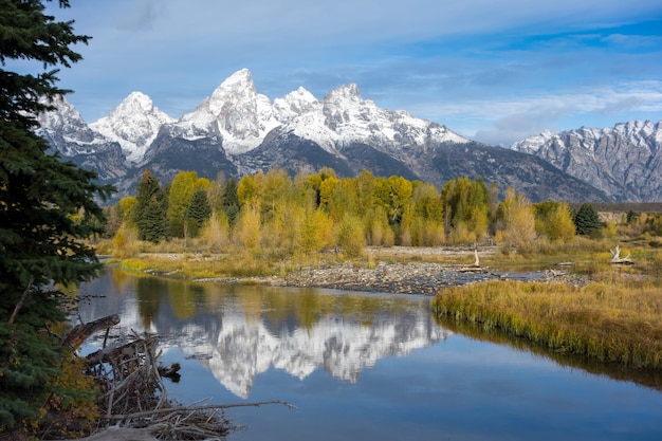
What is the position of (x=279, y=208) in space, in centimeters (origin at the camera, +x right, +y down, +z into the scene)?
(-626, -142, 7562)

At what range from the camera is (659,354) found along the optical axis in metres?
19.2

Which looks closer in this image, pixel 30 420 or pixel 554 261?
pixel 30 420

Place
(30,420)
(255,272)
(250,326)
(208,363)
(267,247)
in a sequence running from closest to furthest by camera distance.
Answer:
(30,420) < (208,363) < (250,326) < (255,272) < (267,247)

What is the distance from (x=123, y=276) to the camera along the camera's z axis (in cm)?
5406

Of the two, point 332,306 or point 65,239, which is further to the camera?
point 332,306

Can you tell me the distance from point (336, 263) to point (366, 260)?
461cm

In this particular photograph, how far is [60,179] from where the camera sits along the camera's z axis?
32.5 feet

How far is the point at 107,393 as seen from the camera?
1202 centimetres

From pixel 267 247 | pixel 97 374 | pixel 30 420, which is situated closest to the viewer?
pixel 30 420

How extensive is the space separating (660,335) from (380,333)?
35.0 feet

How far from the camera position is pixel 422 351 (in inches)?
918

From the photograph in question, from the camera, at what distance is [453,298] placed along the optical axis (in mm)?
30891

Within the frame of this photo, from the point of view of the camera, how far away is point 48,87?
10773 mm

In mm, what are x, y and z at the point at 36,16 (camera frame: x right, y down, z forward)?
(-5021, -3479, 10562)

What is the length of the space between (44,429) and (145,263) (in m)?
55.6

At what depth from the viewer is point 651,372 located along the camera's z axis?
62.3 feet

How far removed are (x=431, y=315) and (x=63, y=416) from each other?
2162 cm

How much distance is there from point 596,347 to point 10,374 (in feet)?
59.8

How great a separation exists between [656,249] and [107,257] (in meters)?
66.2

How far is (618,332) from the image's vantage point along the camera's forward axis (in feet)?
68.5

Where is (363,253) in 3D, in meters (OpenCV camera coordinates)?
(3.44, 3.50, 66.12)

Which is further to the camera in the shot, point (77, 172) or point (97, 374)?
point (97, 374)
